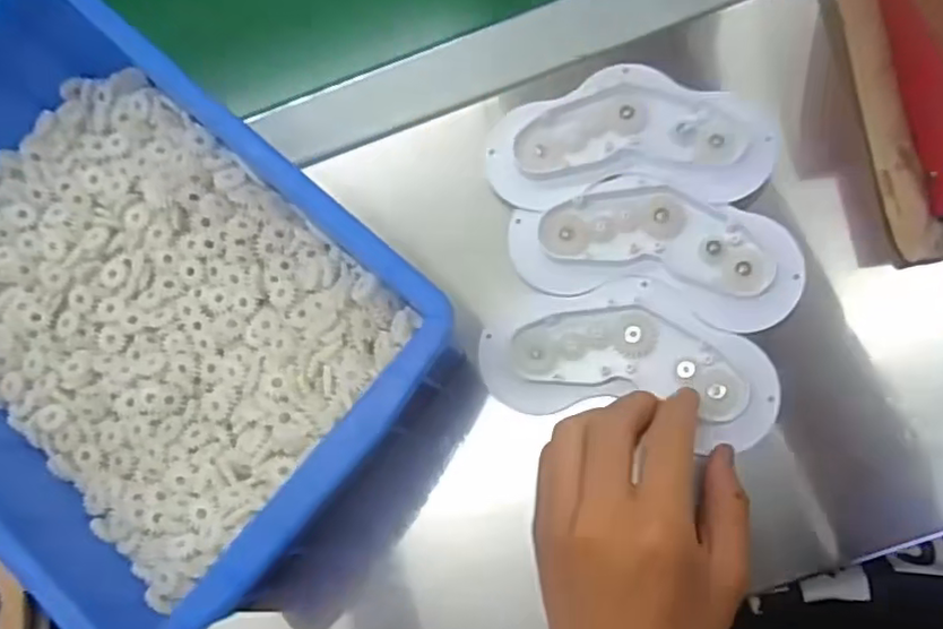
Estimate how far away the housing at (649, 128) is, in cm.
37.4
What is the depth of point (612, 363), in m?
0.351
